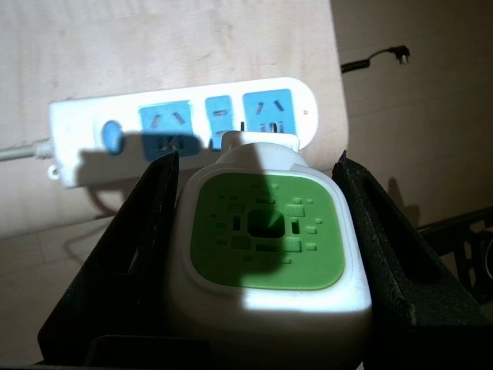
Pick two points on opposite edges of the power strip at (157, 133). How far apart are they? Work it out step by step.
Real span ≈ 16.9 cm
Edge pixels: (53, 145), (317, 117)
Span in the image = √((317 − 53)² + (145 − 117)²) = 265 px
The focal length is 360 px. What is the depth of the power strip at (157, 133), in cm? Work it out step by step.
Depth = focal length × real span / span in the image = 360 × 16.9 / 265 = 23.0 cm
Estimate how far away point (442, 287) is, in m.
0.072
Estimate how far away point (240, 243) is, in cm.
8.0
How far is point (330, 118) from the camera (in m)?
0.281
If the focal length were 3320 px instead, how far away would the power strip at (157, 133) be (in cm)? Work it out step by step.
Depth = focal length × real span / span in the image = 3320 × 16.9 / 265 = 211.7 cm
